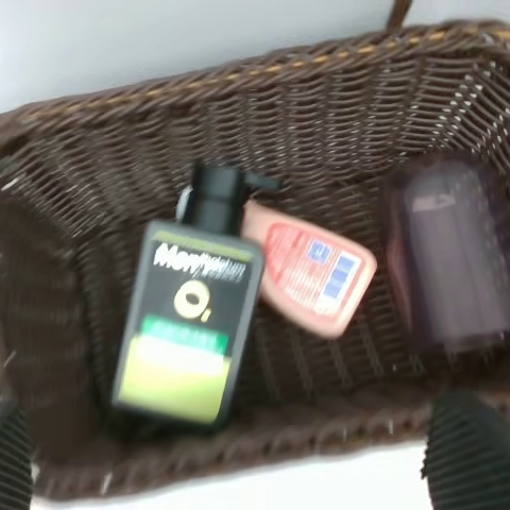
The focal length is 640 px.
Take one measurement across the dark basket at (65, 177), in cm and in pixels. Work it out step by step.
True size ≈ 18.6 cm
Edges: (230, 64), (304, 454)
Apparent size = √((304 - 230)² + (454 - 64)²) = 397 px
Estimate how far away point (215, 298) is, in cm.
31.2
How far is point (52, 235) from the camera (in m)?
0.39
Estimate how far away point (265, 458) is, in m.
0.28
